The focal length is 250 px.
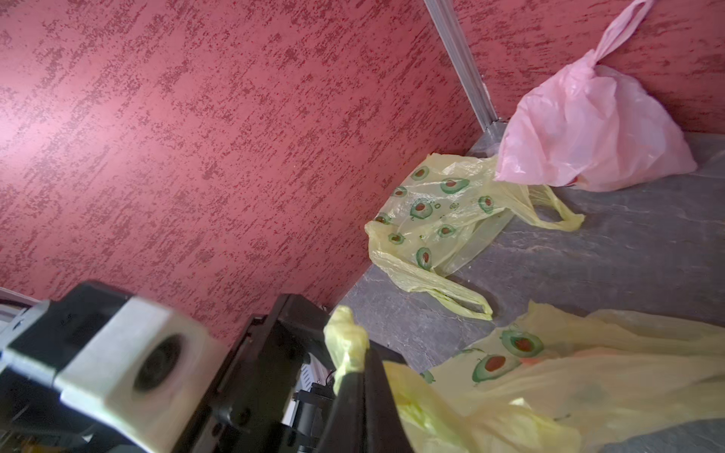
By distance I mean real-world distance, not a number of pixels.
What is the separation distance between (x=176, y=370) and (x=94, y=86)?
0.562m

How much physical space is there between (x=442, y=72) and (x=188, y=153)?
24.86 inches

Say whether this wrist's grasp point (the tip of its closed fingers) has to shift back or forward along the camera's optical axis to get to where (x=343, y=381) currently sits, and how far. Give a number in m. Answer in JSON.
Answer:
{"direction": "back", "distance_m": 0.017}

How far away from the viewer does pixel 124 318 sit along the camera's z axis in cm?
8.5

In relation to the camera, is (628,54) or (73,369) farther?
(628,54)

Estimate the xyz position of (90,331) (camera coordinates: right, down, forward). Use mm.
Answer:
(-87, 33, 82)

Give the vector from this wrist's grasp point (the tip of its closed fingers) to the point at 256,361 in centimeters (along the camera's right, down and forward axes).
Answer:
(-5.9, 2.4, 5.0)

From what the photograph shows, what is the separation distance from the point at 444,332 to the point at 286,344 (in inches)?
16.25

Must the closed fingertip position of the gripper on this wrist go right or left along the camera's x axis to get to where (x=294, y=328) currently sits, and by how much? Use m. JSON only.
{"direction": "left", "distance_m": 0.041}

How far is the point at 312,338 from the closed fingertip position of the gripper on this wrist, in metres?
0.079

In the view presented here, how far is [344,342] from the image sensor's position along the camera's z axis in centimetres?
9.1

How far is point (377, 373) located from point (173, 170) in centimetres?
59.0

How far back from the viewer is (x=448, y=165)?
0.629 metres

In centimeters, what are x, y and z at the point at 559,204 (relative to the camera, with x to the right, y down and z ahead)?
(36.7, -3.0, 46.3)

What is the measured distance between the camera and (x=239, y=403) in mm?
134

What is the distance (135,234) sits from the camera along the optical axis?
52.6cm

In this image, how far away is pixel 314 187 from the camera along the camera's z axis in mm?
636

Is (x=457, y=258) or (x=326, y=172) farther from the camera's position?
(x=326, y=172)

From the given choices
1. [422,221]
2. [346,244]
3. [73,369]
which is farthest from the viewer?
[346,244]

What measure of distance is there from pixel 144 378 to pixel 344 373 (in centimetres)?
7.2

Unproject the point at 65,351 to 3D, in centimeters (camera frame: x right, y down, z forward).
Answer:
(-9.0, 3.7, 7.8)

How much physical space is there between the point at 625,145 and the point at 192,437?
1.869 ft

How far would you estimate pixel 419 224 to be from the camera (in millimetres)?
648

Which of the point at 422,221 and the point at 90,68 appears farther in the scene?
the point at 422,221

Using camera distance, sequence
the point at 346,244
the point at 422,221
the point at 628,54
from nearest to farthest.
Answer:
the point at 628,54 → the point at 422,221 → the point at 346,244

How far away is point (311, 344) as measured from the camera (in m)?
0.172

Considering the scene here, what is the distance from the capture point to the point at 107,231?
0.507 metres
